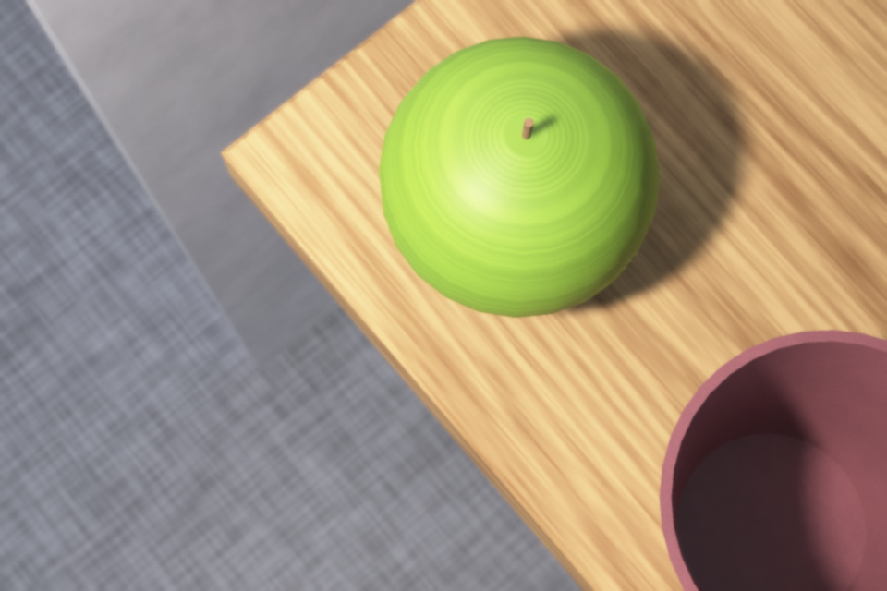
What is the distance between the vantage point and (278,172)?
476 millimetres

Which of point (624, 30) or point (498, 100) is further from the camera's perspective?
point (624, 30)

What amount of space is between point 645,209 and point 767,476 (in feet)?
0.31

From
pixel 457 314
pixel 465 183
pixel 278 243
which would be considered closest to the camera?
pixel 465 183

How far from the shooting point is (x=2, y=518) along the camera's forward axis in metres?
1.26

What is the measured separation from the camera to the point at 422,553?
1.26 metres

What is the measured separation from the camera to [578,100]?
0.41 meters

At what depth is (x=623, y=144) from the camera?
1.338ft

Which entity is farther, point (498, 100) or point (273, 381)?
point (273, 381)

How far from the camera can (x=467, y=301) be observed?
425 millimetres

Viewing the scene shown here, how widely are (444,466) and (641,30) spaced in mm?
822

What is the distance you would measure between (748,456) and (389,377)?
85.0 centimetres

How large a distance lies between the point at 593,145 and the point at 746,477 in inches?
4.66

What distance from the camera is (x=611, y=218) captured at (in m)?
0.41

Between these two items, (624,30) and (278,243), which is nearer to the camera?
(624,30)

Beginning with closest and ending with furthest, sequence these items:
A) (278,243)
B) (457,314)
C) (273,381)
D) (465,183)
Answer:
(465,183), (457,314), (278,243), (273,381)

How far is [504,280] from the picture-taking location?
16.14 inches

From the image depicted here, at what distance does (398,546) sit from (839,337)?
907 millimetres

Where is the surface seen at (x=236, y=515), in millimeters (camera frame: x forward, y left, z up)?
(1262, 175, -186)

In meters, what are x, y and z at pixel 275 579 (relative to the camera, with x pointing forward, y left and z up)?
(1.250, 0.140, -0.238)

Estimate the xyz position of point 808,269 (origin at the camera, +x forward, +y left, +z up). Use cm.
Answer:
(47.0, -11.5, 0.8)

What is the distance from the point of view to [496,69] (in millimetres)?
409

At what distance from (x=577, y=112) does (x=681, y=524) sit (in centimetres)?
13.1
